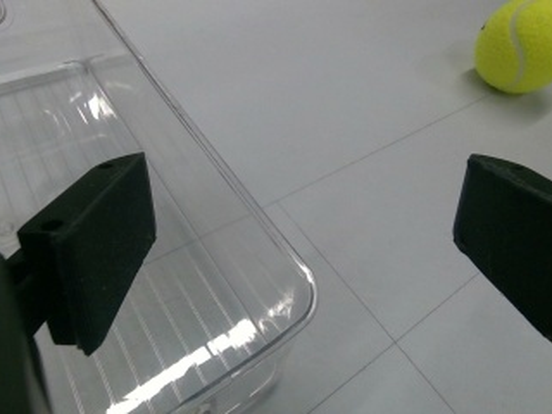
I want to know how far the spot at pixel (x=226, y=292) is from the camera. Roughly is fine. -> 16 centimetres.
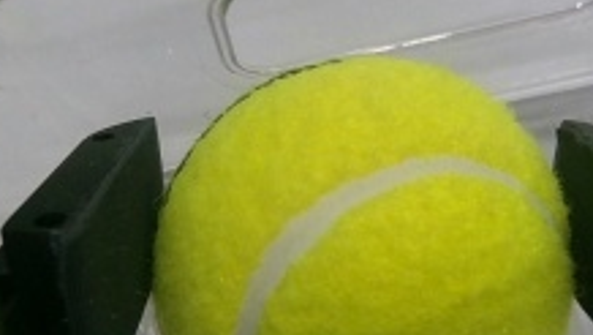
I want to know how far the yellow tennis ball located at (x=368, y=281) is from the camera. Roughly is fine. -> 8 centimetres.
